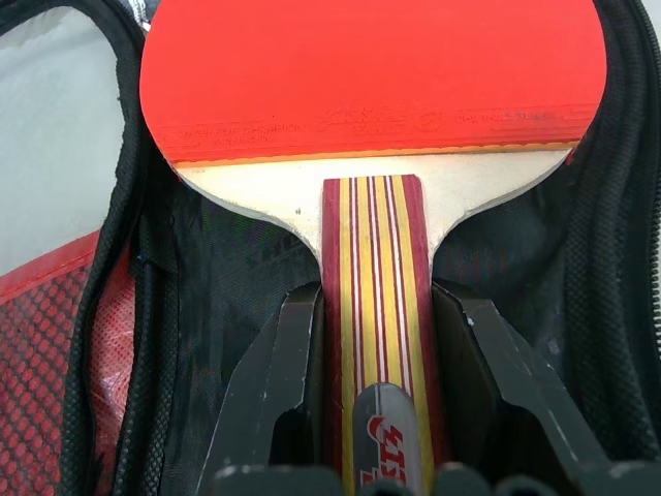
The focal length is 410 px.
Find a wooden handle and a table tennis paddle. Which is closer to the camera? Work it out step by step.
Wooden handle: pixel (377, 288), depth: about 8.8 cm
Table tennis paddle: pixel (358, 124), depth: about 11.1 cm
Depths: 8.8 < 11.1
Answer: wooden handle
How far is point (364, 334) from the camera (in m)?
0.084
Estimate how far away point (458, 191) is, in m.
0.103
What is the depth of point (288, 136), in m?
0.112
